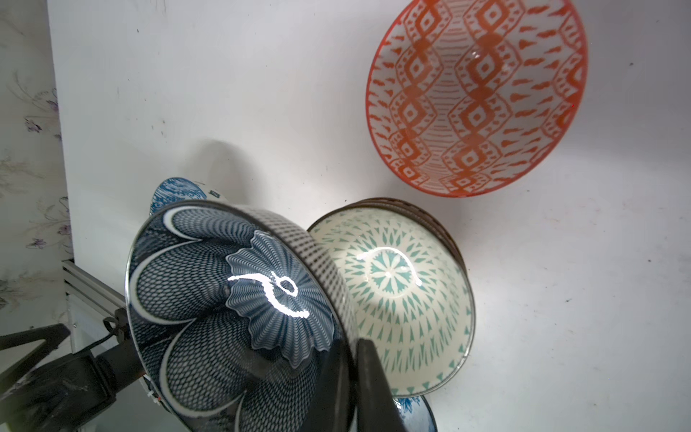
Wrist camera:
Input: Where along the depth axis is the dark navy petal bowl located at [231, 306], counting from the camera?
Output: 137 mm
Input: Where along the depth axis is point [470, 68], counting from the camera?
Output: 176 mm
Input: Where along the depth axis is point [109, 253], counting from the camera?
Output: 419 mm
